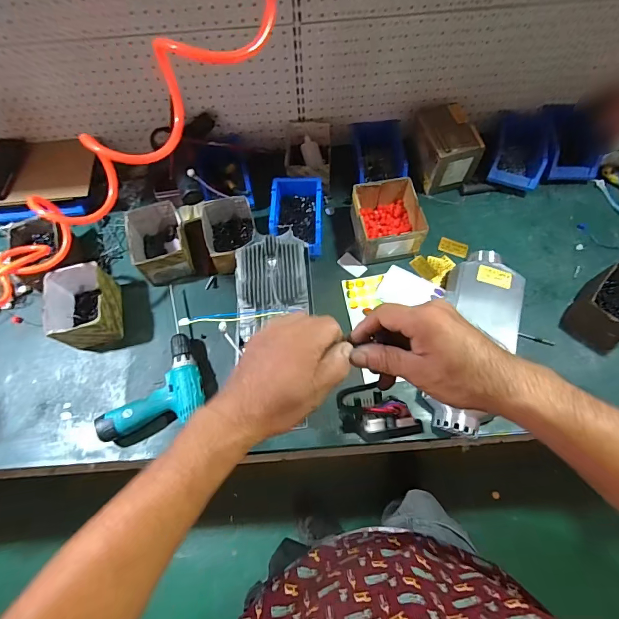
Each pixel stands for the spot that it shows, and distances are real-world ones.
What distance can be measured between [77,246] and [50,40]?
417 mm

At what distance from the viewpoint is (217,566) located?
126.2cm

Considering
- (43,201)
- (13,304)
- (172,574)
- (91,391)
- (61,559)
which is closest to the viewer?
(61,559)

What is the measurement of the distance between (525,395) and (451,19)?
2.555 feet

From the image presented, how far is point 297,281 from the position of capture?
655 mm

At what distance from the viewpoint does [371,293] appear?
0.832 meters

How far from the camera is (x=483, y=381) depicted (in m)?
0.286

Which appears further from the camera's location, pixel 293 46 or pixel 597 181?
pixel 597 181

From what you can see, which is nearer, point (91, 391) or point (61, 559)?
point (61, 559)

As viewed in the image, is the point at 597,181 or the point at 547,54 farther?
the point at 597,181

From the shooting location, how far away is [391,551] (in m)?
0.363

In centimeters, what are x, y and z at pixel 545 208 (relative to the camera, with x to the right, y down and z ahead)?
(57.1, -24.5, 91.3)

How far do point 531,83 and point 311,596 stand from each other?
1060 millimetres

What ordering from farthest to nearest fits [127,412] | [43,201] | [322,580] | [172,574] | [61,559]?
[172,574], [127,412], [43,201], [322,580], [61,559]

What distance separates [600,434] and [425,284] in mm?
597

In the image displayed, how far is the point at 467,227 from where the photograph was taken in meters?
0.908

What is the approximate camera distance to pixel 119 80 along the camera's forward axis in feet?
2.659

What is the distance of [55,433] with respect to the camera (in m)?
0.742

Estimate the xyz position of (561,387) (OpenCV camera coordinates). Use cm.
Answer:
(18.8, 5.9, 28.2)

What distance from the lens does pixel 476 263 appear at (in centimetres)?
77.0

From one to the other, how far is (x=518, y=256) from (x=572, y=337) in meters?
0.213

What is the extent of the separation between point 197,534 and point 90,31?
4.611ft

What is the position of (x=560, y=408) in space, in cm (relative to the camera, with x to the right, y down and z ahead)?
(18.2, 7.2, 27.3)
